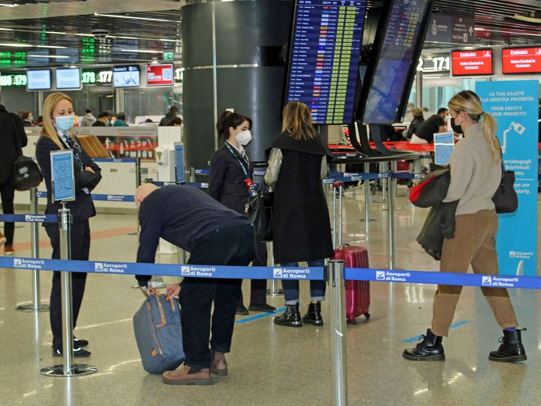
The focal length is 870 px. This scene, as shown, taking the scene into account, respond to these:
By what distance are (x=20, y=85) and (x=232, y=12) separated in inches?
1042

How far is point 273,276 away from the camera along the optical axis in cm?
443

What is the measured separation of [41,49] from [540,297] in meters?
18.6

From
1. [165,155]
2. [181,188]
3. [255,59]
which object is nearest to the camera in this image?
[181,188]

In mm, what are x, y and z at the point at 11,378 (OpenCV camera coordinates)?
(-1588, 1073, 5310)

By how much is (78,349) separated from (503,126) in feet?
13.7

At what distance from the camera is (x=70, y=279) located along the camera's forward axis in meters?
5.34

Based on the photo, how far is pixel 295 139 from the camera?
242 inches

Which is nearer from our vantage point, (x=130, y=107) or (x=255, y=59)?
(x=255, y=59)

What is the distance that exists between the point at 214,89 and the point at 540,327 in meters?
4.12

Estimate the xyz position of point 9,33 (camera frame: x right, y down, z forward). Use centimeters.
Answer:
(-563, -366, 1871)

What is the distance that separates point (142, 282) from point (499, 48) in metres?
20.2

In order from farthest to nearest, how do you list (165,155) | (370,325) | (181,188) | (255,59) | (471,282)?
(165,155), (255,59), (370,325), (181,188), (471,282)

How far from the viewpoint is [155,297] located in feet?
17.0

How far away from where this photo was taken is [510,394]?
484 cm

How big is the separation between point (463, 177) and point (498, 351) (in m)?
1.17

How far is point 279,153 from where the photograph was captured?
20.4ft

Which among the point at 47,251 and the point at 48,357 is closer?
the point at 48,357

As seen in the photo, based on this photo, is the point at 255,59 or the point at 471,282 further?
the point at 255,59

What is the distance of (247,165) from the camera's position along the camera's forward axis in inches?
267

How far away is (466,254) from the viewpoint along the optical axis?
5396 millimetres

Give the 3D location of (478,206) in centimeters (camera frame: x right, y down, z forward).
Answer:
(129, 2, 538)

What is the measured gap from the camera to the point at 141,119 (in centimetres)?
2819
